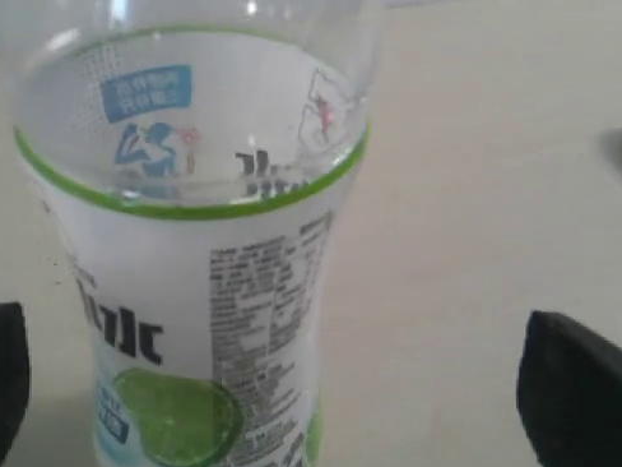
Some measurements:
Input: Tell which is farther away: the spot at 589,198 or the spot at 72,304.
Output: the spot at 589,198
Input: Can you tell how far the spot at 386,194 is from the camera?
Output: 32.4 centimeters
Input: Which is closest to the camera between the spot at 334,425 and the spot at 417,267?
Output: the spot at 334,425
